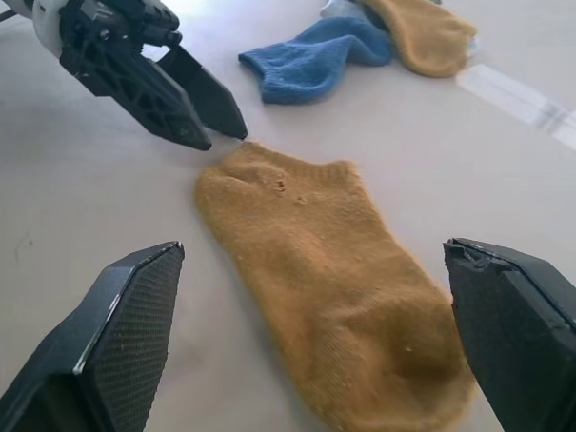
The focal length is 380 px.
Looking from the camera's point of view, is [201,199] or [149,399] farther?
[201,199]

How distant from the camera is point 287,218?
196 mm

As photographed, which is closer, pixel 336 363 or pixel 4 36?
pixel 336 363

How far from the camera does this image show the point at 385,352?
147 millimetres

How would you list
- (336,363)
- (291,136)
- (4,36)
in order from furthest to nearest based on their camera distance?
(4,36), (291,136), (336,363)

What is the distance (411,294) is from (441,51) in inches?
10.38

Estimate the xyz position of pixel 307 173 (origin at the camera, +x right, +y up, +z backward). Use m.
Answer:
(0.012, 0.025, -0.222)

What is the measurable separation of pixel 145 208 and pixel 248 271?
73mm

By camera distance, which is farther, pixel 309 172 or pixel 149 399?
pixel 309 172

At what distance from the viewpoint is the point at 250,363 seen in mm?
151

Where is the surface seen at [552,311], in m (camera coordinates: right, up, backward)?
(0.045, -0.016, -0.064)

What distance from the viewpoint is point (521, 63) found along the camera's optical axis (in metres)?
0.370

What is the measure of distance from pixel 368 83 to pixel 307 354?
0.800 feet

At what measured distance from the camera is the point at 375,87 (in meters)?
0.311

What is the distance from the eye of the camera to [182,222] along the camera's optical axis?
19.8 cm

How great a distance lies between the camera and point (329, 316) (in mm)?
155

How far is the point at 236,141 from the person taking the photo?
24.8cm

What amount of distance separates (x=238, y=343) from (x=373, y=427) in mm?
61

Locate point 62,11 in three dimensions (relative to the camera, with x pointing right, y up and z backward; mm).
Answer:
(-118, 107, -191)

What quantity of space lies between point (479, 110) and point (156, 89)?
0.248 metres

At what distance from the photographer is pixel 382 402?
13.4 cm

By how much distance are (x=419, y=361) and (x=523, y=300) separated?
0.293 ft

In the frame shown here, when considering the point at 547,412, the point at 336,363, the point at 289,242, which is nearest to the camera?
the point at 547,412
